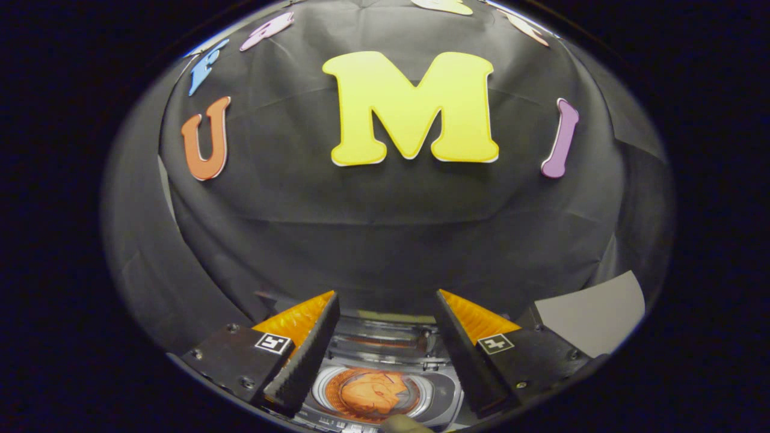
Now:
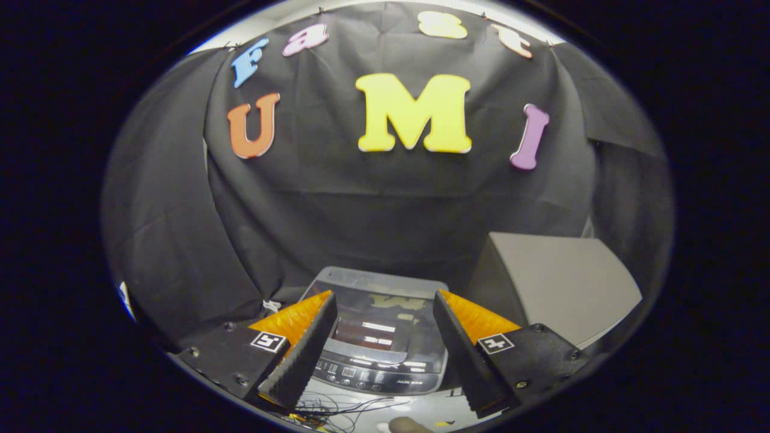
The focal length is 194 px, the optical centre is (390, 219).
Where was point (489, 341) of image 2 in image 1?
on the gripper
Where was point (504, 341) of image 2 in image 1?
on the gripper
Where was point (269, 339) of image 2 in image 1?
on the gripper
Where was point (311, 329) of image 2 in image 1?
on the gripper
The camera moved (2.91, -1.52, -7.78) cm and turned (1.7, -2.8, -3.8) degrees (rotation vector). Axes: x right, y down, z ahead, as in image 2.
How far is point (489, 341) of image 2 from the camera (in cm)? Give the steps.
In image 1: it moves with the camera, so can't triangulate
Depth ≈ 6.4 cm
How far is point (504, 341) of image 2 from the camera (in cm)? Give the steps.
In image 1: it moves with the camera, so can't triangulate
Depth ≈ 6.0 cm
